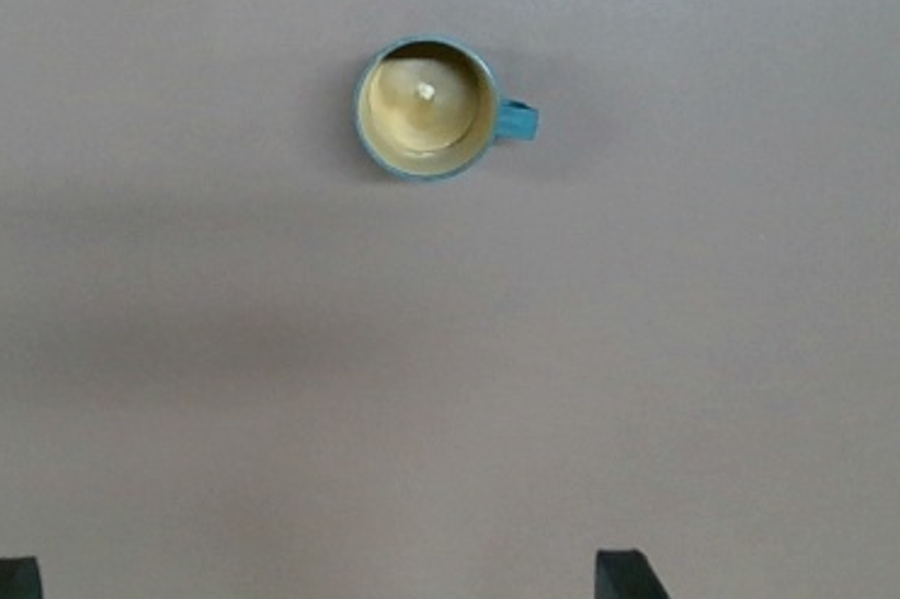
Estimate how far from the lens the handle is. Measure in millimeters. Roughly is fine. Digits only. 600
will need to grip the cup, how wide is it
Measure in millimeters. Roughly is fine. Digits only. 96
